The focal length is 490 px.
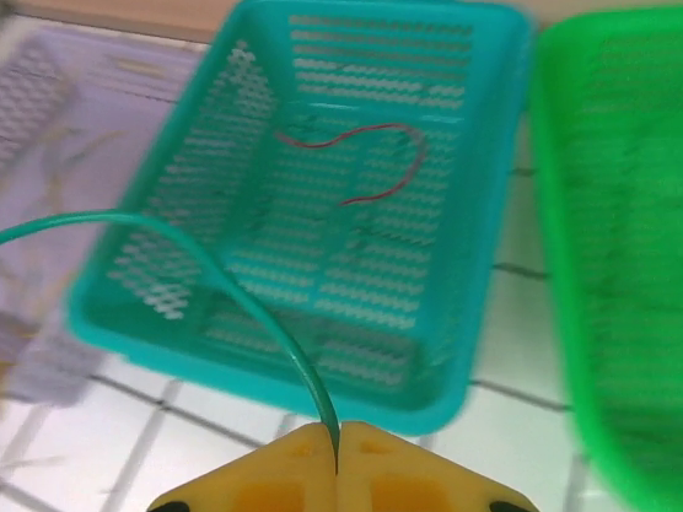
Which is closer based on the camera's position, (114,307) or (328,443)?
(328,443)

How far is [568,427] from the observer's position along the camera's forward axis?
1.101 feet

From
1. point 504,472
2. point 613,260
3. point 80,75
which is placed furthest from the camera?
point 80,75

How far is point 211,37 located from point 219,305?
1.253 feet

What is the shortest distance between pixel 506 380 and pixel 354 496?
32.2cm

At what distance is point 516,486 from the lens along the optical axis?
0.32m

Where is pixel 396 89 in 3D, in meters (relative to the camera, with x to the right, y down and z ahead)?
(0.053, -0.162, 0.480)

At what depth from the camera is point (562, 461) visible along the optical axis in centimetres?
32.6

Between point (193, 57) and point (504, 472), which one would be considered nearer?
point (504, 472)

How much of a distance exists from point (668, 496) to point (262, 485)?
24.4 cm

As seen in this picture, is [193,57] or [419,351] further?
[193,57]

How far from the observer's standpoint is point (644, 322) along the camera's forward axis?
0.36 meters

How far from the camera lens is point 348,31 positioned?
17.56 inches

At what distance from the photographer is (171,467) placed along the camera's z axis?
0.35 m

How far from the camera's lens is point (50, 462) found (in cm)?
36.4

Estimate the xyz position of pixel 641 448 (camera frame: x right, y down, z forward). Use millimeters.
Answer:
(198, 128, 320)

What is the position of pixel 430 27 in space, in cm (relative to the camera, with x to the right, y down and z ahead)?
(7.5, -19.4, 42.0)

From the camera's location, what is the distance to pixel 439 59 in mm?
441

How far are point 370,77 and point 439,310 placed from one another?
24.5 centimetres

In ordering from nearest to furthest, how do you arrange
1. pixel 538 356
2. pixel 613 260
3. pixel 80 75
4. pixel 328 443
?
pixel 328 443
pixel 538 356
pixel 613 260
pixel 80 75

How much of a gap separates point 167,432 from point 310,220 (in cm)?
21.4

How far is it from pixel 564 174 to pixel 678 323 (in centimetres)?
15.2

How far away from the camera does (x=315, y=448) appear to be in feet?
0.26
